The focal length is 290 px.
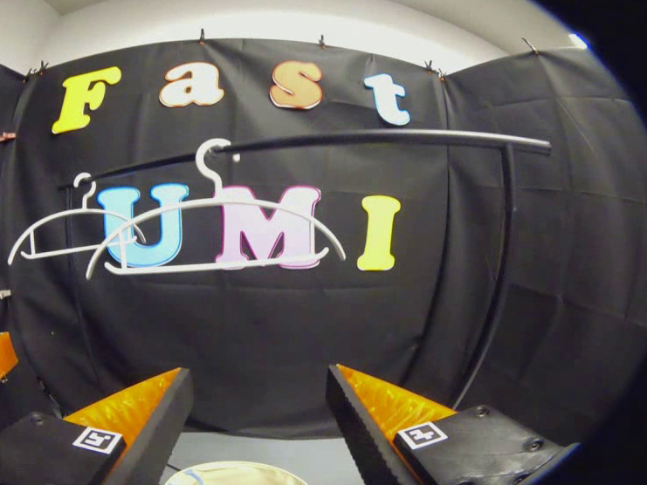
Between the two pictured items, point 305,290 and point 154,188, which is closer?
point 154,188

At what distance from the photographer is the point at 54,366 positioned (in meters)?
0.65

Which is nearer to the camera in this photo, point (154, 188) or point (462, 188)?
point (154, 188)

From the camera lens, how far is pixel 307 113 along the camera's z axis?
0.88 meters

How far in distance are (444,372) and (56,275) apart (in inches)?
64.30

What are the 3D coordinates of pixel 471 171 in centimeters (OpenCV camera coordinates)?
(64.4, -33.1, 103.8)

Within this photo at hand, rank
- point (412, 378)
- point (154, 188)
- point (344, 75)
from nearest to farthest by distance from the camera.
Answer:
point (154, 188), point (344, 75), point (412, 378)

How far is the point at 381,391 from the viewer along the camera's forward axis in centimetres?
11.4

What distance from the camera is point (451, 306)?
1.09 meters

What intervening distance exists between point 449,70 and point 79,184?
162.0cm

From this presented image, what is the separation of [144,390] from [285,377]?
1.01 metres

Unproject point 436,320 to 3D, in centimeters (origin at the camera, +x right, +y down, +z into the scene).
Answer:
(52.0, 37.9, 113.9)

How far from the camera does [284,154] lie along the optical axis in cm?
86.8

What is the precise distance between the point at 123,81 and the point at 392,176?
1.06 m

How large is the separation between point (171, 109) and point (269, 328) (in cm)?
91.8

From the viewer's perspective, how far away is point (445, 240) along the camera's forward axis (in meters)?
1.13

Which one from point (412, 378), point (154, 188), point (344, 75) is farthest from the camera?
point (412, 378)

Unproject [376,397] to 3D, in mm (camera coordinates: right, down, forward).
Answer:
(29, 78, 109)

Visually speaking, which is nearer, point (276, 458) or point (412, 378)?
point (276, 458)

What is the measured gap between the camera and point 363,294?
102.3 centimetres

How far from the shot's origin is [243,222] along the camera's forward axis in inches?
33.07

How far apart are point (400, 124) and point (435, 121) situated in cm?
22.0

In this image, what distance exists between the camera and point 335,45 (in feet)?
2.98
